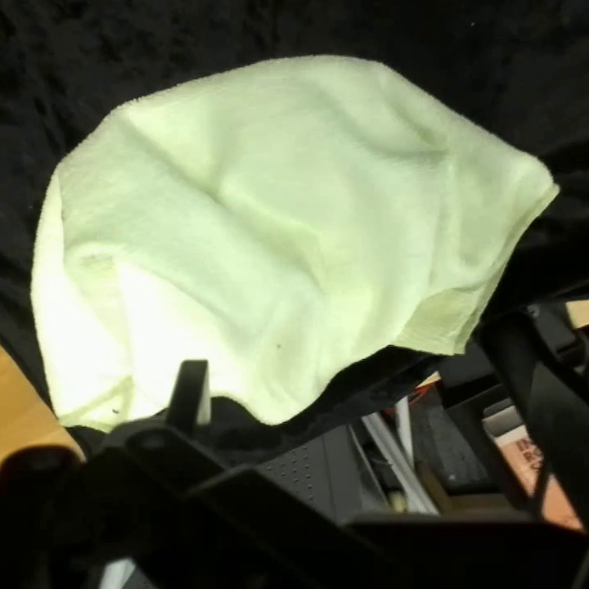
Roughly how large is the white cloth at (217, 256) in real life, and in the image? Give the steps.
True size ≈ 25.9 cm
Endpoints: (34, 307), (544, 167)
Size in pixels = √((544 - 34)² + (307 - 167)²) = 529 px
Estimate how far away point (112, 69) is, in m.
0.267
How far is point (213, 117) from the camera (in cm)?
25.2
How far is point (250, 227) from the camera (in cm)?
25.6
